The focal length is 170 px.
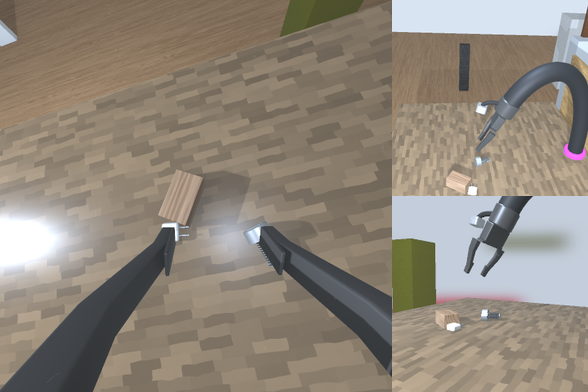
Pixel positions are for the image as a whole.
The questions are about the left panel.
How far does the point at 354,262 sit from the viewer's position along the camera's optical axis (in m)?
0.238

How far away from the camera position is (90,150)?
0.347 metres

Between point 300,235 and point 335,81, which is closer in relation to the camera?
point 300,235

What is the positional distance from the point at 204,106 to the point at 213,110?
2.1cm

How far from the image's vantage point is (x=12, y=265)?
1.039ft

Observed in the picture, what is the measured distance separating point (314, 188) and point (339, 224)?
0.063m

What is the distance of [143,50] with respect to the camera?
1.629 meters

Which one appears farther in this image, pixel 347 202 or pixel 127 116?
pixel 127 116

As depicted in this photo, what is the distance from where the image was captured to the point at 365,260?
237mm

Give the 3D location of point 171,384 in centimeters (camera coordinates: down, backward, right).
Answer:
(26.4, -23.9, -3.4)

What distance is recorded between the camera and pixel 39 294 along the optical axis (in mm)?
297

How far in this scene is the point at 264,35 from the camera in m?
1.456

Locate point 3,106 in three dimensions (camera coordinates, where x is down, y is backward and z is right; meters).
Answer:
(-0.916, -1.752, -1.979)

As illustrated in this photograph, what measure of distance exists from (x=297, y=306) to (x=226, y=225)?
145 millimetres

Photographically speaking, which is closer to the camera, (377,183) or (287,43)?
(377,183)

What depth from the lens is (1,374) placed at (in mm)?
277

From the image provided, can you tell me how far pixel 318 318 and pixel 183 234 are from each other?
21.9 centimetres
